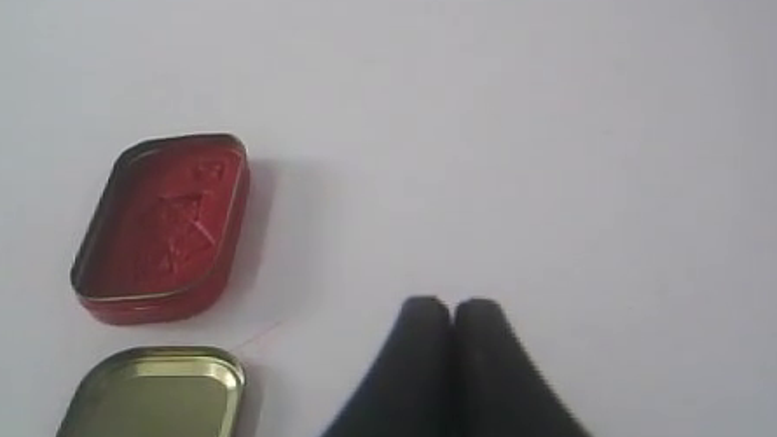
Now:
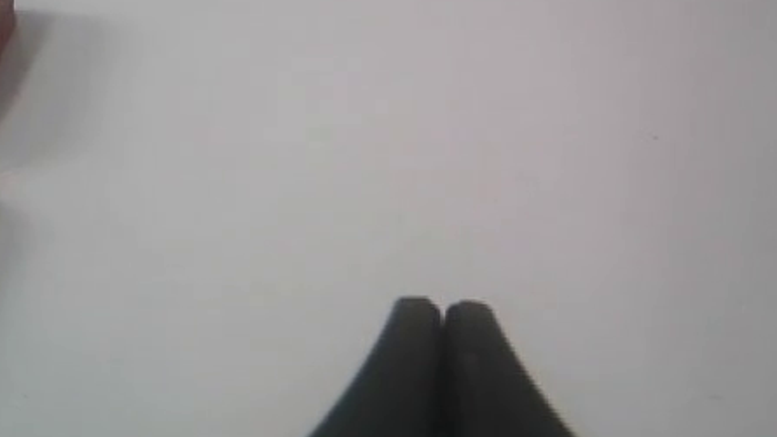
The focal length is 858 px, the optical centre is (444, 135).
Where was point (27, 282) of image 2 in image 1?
out of view
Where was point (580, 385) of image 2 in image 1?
out of view
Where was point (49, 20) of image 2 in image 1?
[277, 170]
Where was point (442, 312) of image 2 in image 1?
on the gripper
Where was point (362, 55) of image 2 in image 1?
[537, 190]
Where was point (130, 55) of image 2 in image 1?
[343, 204]
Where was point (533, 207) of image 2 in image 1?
[703, 357]
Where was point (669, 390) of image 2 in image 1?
out of view
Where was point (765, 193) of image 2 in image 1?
out of view
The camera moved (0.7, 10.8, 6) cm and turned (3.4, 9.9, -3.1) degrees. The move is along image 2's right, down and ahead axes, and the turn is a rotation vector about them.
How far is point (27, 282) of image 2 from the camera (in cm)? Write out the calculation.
Match in image 1: out of view, so can't triangulate
Depth by eye ≈ 31.8 cm
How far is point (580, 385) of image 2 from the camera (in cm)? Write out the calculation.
Match in image 1: out of view, so can't triangulate
Depth by eye ≈ 30.0 cm
